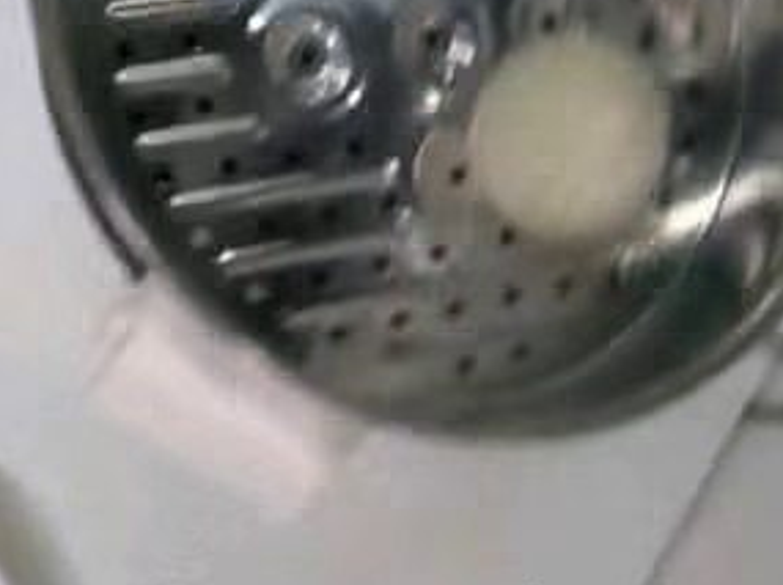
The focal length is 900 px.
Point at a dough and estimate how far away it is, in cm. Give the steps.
Pixel: (567, 135)
Edge pixels: (525, 233), (610, 45)
Span in pixels = sqrt((610 - 525)^2 + (233 - 45)^2) = 206 px
True span: about 7.2 cm
Depth = focal length * true span / span in pixels = 900 * 7.2 / 206 = 31.5 cm
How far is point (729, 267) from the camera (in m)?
0.339
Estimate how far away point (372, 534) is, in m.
0.506
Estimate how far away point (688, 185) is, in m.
0.375
